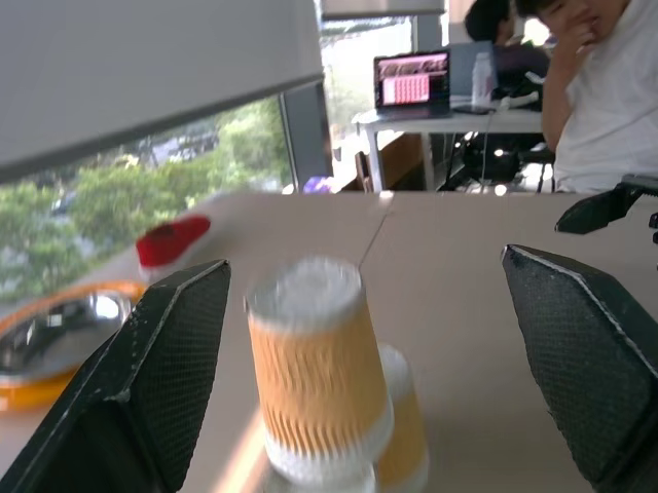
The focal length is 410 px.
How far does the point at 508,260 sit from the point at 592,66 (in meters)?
1.120

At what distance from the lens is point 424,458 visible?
232 mm

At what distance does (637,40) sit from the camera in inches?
33.93

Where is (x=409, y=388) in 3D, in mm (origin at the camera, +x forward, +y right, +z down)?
(229, 46, 80)

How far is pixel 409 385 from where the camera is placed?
23.1cm

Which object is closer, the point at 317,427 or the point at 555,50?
the point at 317,427

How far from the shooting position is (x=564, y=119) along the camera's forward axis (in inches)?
40.77

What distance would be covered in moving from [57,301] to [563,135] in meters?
1.141

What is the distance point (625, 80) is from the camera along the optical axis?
0.894m

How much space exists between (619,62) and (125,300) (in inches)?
43.53

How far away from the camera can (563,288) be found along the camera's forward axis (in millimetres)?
75

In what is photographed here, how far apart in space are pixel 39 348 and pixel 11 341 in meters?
0.026

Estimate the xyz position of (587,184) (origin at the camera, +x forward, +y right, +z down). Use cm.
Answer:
(98.1, 63.7, -16.2)

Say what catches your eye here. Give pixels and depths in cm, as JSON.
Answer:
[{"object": "top cup", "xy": [320, 381], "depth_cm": 16.8}, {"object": "person", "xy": [607, 91], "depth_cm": 92.8}]

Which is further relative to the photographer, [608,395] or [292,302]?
[292,302]

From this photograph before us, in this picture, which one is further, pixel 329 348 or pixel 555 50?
pixel 555 50

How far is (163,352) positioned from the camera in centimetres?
6.5

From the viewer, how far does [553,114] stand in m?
1.059
